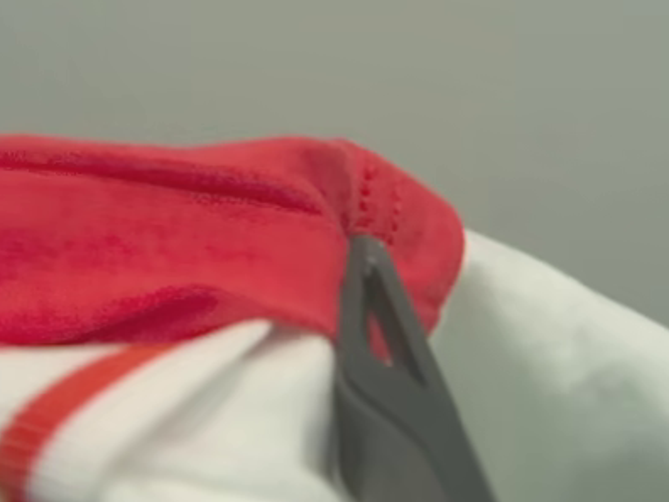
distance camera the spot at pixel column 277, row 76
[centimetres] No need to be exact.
67
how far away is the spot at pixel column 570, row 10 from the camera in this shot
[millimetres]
603
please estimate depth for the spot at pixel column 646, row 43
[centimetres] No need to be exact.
60
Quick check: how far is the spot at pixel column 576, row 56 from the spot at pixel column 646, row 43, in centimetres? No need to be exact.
5
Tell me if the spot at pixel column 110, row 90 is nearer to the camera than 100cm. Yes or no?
Yes.
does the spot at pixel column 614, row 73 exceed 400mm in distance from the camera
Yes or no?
Yes.
